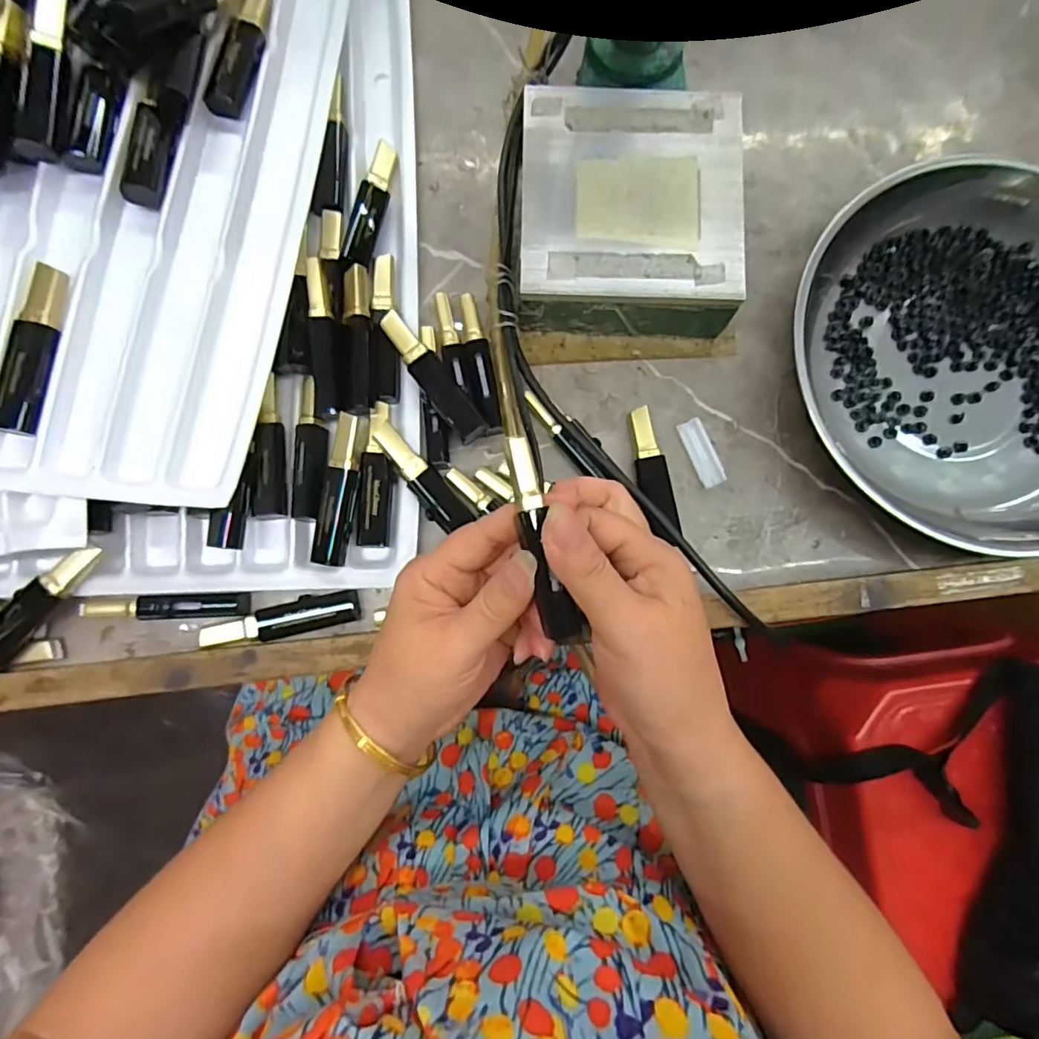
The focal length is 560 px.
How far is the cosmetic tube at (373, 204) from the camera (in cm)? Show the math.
Edges: (384, 140), (346, 269)
Physical size ≈ 8.0 cm
Size in pixels = √((384 − 346)² + (269 − 140)²) = 134 px
Depth = focal length × physical size / size in pixels = 560 × 8.0 / 134 = 33.4 cm
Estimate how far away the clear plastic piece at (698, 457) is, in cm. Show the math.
Edges: (687, 421), (717, 486)
Physical size ≈ 4.3 cm
Size in pixels = √((717 − 687)² + (486 − 421)²) = 72 px
Depth = focal length × physical size / size in pixels = 560 × 4.3 / 72 = 33.4 cm
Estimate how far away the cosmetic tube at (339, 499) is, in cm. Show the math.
Edges: (355, 414), (326, 566)
Physical size ≈ 8.5 cm
Size in pixels = √((355 − 326)² + (566 − 414)²) = 155 px
Depth = focal length × physical size / size in pixels = 560 × 8.5 / 155 = 30.7 cm
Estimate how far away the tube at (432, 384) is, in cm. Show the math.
Edges: (383, 313), (477, 437)
Physical size ≈ 8.8 cm
Size in pixels = √((477 − 383)² + (437 − 313)²) = 156 px
Depth = focal length × physical size / size in pixels = 560 × 8.8 / 156 = 31.6 cm
